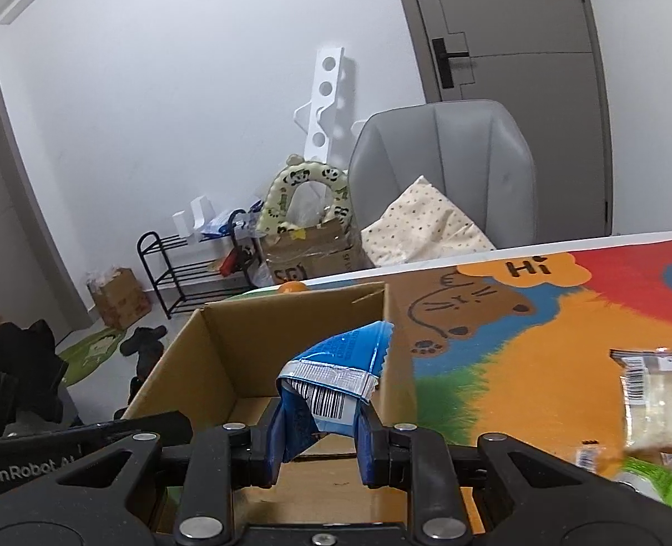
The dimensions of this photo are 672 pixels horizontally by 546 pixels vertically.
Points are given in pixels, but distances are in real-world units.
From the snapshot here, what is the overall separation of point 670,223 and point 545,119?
2.487 ft

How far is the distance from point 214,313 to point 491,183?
83.4cm

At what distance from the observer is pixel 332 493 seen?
0.812 feet

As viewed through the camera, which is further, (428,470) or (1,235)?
(1,235)

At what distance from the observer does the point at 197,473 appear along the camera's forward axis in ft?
0.229

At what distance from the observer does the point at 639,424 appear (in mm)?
204

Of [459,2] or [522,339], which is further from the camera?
[459,2]

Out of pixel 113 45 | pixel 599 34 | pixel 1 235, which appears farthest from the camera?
pixel 1 235

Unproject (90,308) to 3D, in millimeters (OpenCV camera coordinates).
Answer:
(-1733, 221, 2561)

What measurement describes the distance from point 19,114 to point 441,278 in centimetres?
283.4

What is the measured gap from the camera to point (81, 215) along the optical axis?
7.547 feet

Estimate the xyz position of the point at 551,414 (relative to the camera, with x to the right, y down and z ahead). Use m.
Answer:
(0.164, 0.102, 0.269)

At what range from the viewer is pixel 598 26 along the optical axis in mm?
1338

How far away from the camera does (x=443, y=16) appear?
5.048 feet

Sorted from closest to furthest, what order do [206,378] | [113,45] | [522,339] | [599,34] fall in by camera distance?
[206,378] < [522,339] < [599,34] < [113,45]

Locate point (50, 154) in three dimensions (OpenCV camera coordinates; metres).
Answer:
(-1.806, -0.806, 2.126)

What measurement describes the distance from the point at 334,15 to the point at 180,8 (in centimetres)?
78.1

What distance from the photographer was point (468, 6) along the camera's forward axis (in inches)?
58.76

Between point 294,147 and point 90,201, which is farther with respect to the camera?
point 90,201

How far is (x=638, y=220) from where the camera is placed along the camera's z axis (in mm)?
1449

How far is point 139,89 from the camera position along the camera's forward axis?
1.887m

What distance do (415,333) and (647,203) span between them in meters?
1.563

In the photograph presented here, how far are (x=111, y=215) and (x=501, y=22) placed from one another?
2.360 m
